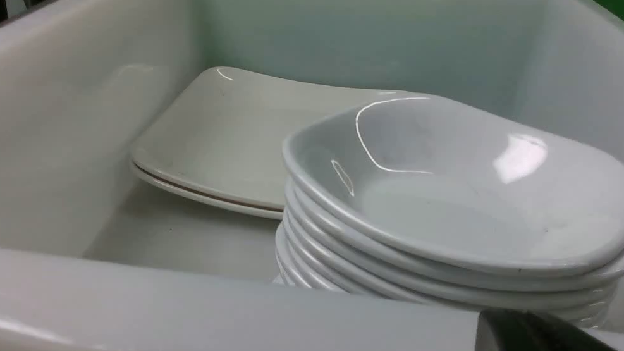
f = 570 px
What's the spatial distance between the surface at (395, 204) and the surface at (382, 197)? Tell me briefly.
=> Roughly 0.007 m in a straight line.
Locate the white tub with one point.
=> (153, 331)
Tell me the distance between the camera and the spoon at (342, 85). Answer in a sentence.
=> There isn't a spoon in this view.
